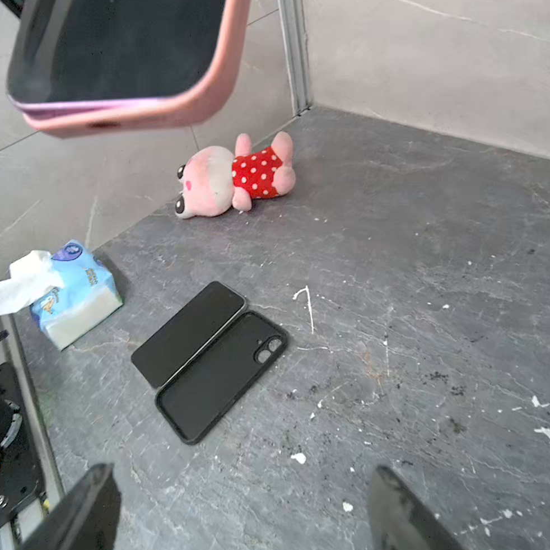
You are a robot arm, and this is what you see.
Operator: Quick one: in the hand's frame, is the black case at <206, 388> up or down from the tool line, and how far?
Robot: 201 mm down
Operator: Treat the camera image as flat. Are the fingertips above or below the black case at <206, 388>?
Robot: Below
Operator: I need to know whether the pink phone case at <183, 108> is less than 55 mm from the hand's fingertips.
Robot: No
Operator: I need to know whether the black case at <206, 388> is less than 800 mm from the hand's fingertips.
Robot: Yes
